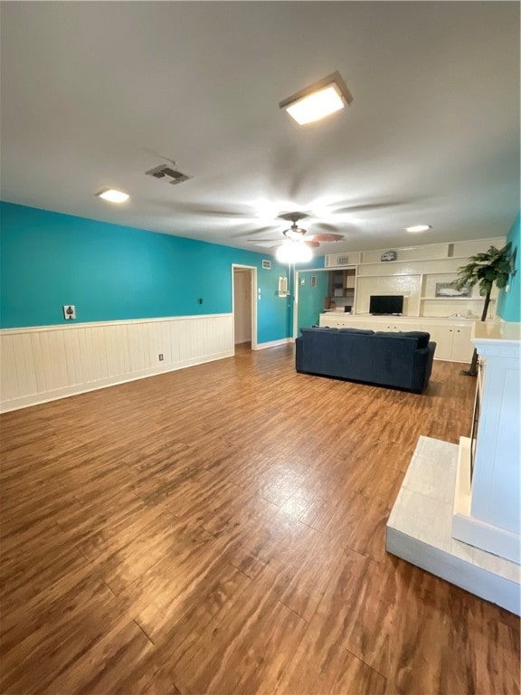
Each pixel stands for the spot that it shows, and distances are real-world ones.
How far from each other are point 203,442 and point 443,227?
488 centimetres

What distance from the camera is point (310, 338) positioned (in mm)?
4738

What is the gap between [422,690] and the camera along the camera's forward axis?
1016mm

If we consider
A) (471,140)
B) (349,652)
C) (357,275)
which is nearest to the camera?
(349,652)

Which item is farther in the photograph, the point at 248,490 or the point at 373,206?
the point at 373,206

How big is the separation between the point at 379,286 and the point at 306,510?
6.28 meters

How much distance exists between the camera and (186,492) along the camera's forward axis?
205 cm

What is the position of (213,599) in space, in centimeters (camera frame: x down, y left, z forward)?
(117, 22, 133)

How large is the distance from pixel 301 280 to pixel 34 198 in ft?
20.8

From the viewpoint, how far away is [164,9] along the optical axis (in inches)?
41.5

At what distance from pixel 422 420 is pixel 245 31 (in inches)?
135

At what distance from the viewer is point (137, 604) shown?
4.30ft

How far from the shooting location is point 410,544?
1.50 meters

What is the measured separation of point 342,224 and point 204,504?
13.4 feet

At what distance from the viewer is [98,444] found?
2711mm

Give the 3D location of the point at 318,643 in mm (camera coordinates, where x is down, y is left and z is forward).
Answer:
(1202, -237, 1160)

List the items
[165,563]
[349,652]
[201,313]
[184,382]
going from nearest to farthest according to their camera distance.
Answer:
[349,652]
[165,563]
[184,382]
[201,313]

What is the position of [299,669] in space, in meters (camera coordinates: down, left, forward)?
(1.21, -0.15, 1.08)

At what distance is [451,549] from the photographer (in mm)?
1409

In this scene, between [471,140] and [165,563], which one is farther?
[471,140]

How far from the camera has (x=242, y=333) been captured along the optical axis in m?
8.25

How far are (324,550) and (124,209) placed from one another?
4.02m

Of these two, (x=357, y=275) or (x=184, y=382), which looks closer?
(x=184, y=382)
